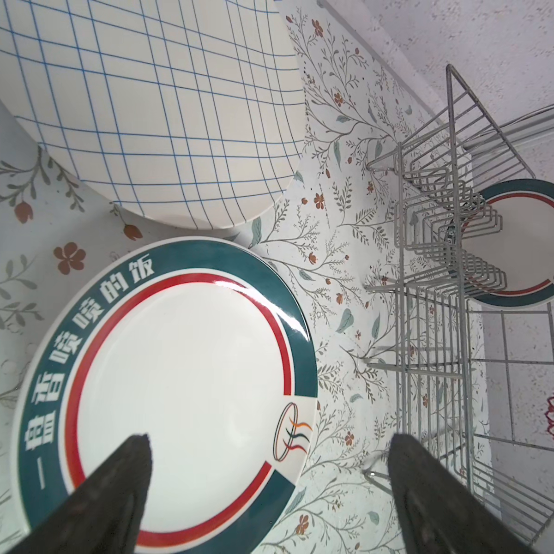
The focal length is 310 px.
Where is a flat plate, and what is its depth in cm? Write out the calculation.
Pixel: (169, 383)
Endpoints: (19, 395), (316, 395)
Size in pixels = 316 - 19 = 297 px
True size ≈ 19.5 cm
Distance = focal length * true size / size in pixels = 310 * 19.5 / 297 = 20.4 cm
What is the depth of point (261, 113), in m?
0.28
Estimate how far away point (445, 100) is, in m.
0.59
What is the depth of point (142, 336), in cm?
19.4
